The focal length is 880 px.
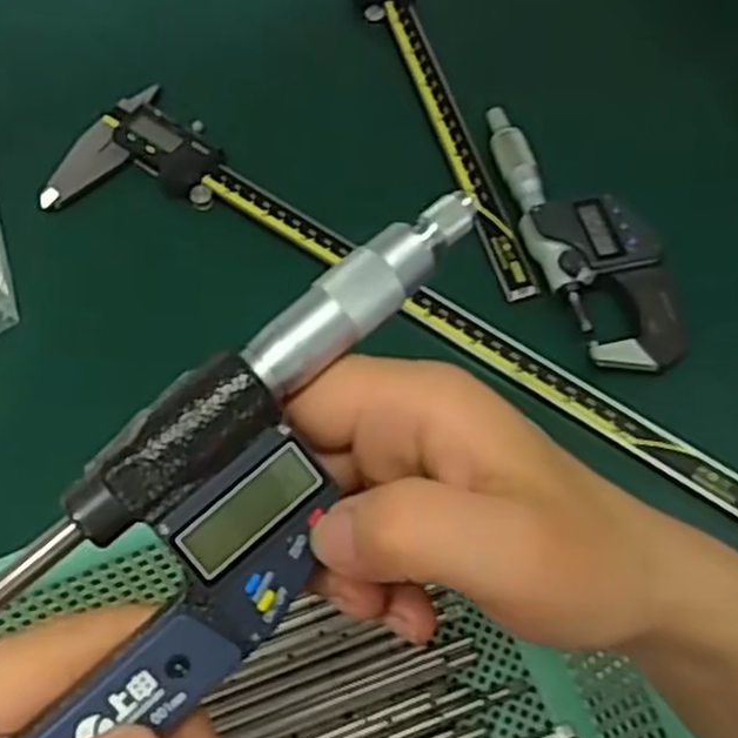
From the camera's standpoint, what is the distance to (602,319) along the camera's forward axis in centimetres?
42.7

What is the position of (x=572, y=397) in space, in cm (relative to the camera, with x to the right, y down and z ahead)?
(9.1, 1.3, 40.2)

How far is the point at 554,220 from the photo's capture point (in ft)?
1.383

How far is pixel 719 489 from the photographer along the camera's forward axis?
1.261ft

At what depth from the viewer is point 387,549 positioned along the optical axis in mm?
178

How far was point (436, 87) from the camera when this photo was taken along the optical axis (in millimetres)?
487

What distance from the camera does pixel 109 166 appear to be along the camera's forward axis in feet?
1.538

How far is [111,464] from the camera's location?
0.620 ft

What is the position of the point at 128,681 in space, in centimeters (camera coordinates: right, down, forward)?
(-5.3, 6.8, 19.1)

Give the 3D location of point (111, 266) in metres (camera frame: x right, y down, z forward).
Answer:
(-0.135, -0.054, 0.453)

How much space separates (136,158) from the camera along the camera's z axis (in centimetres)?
46.5

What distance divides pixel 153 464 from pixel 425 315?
0.250 metres

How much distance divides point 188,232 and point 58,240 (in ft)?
0.222

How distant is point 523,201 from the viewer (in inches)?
17.47
